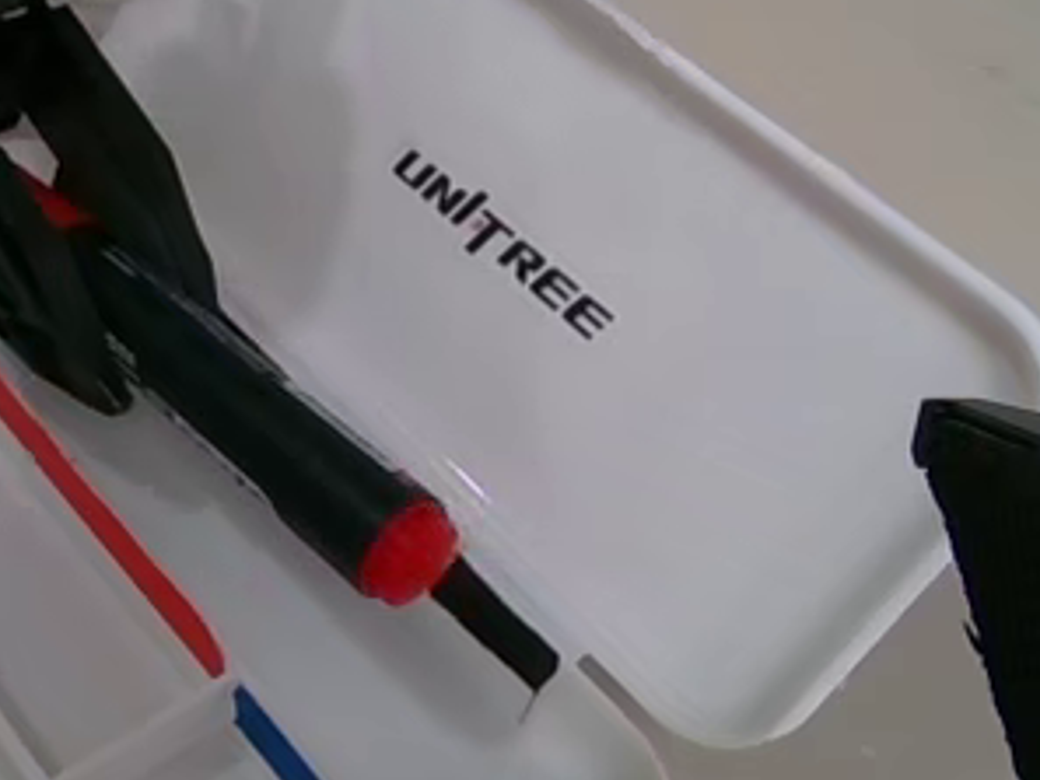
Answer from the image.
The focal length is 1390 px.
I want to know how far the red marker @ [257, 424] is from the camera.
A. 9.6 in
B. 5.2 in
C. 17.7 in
A.
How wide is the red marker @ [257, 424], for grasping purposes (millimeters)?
18 mm.
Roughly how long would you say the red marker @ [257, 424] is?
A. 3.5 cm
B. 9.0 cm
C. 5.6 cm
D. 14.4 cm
B.
